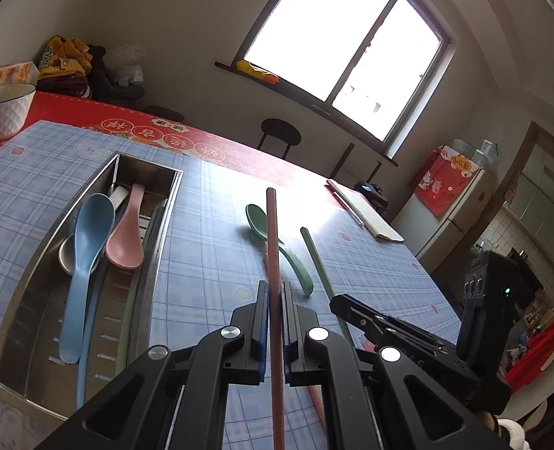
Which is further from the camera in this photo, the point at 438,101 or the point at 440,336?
the point at 438,101

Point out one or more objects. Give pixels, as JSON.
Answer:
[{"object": "pink chopstick", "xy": [273, 240]}, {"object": "steel tray", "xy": [25, 296]}]

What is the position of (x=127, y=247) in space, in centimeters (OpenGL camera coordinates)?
(-13.1, -1.9, -17.6)

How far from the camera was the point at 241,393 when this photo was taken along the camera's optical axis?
14.0cm

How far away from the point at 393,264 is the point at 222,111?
3.721 feet

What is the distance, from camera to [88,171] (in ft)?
0.758

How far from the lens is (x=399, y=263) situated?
19.97 inches

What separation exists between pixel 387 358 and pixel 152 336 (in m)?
0.156

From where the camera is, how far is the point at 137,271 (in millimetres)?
177

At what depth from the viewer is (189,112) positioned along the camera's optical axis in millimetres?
1112

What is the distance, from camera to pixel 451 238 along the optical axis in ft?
5.129

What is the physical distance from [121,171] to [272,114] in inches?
46.42

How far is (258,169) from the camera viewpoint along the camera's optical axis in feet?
1.710

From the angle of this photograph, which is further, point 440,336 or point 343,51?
point 343,51

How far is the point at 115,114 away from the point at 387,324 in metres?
0.613

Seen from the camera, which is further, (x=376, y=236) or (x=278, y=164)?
(x=278, y=164)

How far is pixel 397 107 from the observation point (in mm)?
1582

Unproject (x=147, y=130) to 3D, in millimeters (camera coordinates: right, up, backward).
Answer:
(-271, 201, -416)
